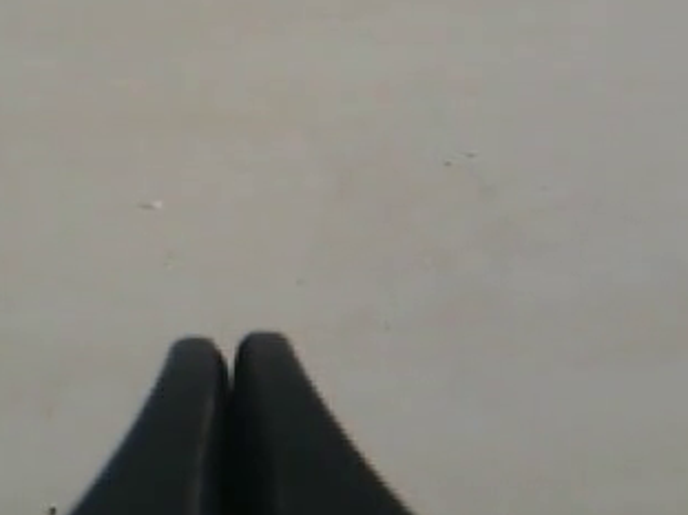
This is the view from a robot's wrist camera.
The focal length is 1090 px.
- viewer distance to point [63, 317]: 14.9 inches
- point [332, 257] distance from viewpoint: 16.3 inches
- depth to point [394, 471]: 13.5 inches
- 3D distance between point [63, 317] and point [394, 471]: 4.9 inches
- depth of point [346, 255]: 16.4 inches
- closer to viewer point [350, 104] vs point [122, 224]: point [122, 224]
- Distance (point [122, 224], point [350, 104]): 5.1 inches
